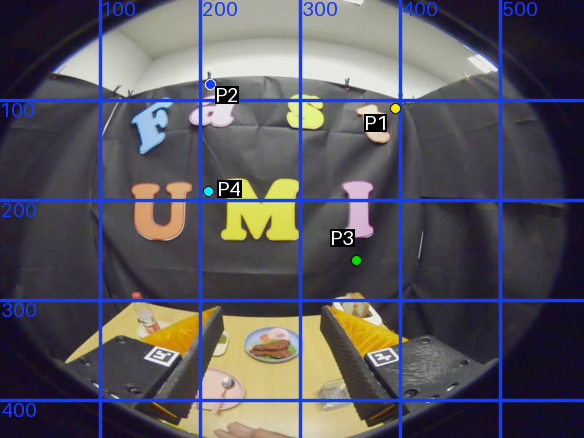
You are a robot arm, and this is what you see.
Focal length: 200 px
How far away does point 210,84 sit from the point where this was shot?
About 79.6 centimeters.

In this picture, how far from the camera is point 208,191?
About 81.5 centimeters.

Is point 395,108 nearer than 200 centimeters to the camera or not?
Yes.

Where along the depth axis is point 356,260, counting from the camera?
About 91.3 centimeters.

